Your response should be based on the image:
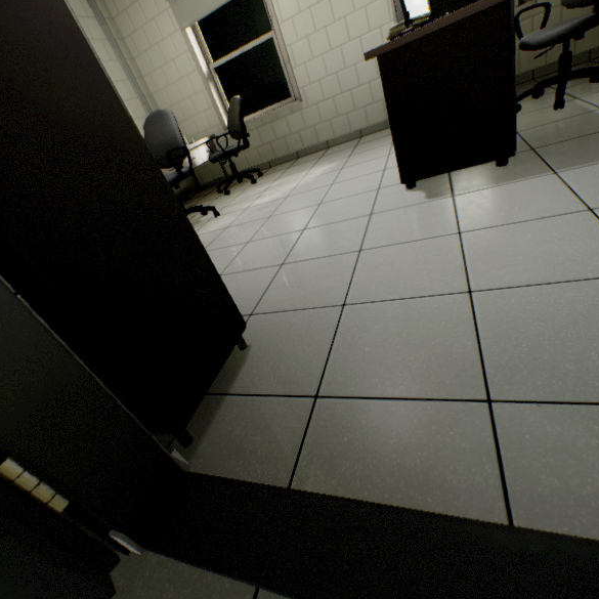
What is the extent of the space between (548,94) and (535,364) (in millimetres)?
3437

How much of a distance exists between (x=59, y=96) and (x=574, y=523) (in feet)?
4.85

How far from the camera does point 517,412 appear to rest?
2.75ft

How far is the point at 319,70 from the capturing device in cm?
434

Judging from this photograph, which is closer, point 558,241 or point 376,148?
point 558,241

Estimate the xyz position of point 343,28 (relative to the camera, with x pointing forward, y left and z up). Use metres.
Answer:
(4.01, -0.54, 3.33)

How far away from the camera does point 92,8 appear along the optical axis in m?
4.33

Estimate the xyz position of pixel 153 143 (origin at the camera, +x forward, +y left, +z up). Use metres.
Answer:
(3.60, 1.63, 1.73)

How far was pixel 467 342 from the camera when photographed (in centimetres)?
107

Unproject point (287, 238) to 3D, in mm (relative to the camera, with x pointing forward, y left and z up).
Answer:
(2415, 93, 453)

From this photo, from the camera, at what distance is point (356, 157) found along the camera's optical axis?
3764mm

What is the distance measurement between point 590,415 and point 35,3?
1.65 meters

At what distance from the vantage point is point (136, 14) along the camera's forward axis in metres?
4.54

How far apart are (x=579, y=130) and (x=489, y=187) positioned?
86 centimetres

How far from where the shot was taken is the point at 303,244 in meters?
2.21

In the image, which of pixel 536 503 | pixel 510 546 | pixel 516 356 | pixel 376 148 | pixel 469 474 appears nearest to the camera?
pixel 510 546

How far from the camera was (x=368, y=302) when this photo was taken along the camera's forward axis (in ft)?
4.68

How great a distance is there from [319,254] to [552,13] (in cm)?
400

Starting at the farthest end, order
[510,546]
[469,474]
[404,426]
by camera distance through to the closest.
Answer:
[404,426], [469,474], [510,546]

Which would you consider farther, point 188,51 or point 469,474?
point 188,51

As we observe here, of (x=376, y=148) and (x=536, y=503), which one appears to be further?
(x=376, y=148)

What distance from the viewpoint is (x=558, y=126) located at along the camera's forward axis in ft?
7.69

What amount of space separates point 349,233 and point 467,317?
108 cm
